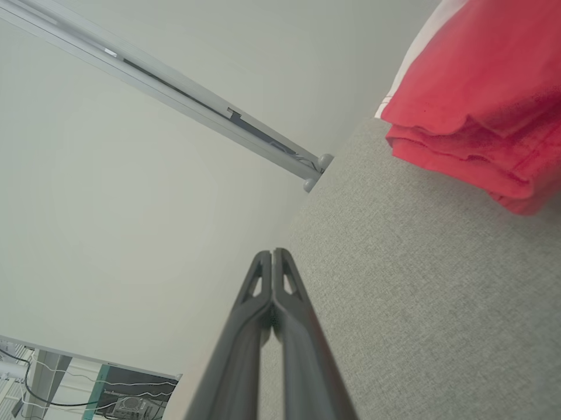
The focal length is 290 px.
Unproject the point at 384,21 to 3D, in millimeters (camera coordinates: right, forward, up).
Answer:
(222, 650, 403)

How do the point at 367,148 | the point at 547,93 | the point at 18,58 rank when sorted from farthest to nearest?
1. the point at 18,58
2. the point at 367,148
3. the point at 547,93

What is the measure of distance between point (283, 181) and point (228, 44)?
332 millimetres

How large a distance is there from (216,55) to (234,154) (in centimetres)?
21.5

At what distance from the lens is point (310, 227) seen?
15.17 inches

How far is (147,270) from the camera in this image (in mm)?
836

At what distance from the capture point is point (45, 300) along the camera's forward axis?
838 millimetres

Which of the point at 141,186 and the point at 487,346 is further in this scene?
the point at 141,186

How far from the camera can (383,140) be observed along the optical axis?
33.4 centimetres

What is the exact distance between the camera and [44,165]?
68.6cm

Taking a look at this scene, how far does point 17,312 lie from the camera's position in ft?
2.77

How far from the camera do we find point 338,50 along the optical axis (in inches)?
26.14

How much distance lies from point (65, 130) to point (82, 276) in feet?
1.40

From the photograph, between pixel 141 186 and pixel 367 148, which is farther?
pixel 141 186

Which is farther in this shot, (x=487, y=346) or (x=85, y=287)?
(x=85, y=287)

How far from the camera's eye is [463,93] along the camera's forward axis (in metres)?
0.17

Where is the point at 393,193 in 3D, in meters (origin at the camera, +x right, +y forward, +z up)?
(0.102, 0.268, 0.014)

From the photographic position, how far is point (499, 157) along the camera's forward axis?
5.45 inches

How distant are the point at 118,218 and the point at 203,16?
1.721ft

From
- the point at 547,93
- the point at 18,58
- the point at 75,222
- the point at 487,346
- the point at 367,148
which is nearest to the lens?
the point at 547,93

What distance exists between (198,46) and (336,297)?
604mm

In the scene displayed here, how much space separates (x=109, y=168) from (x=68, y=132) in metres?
0.12

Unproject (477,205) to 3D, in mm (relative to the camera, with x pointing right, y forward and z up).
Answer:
(126, 190, 3)
